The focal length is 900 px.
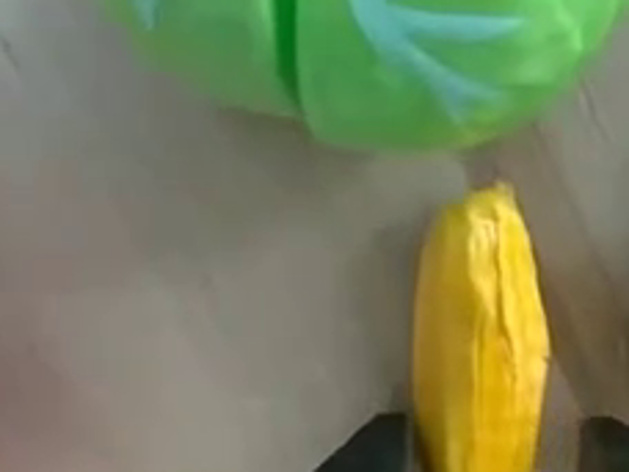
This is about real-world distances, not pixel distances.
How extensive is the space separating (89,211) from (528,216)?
51mm

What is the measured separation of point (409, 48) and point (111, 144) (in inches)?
1.95

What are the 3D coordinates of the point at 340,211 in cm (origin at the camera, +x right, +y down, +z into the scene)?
(0.3, -0.3, 10.6)

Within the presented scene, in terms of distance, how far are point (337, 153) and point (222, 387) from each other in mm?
31

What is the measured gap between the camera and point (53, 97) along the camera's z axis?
107mm

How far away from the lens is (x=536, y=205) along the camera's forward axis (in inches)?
4.12

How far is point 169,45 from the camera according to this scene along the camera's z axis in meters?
0.073

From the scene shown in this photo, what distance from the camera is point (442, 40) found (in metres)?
0.066

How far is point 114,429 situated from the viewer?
0.110 metres

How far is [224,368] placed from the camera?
0.355 feet

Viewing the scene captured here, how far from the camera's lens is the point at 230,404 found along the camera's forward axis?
0.109m

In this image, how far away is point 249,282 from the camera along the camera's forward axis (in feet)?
0.352

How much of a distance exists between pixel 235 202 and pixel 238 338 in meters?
0.016

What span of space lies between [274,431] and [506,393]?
1.18 inches

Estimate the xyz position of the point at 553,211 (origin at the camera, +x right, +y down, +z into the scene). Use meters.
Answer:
(0.028, -0.003, 0.105)

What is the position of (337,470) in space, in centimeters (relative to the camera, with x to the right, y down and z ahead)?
(0.2, 2.3, 8.7)

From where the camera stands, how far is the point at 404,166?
10.5cm
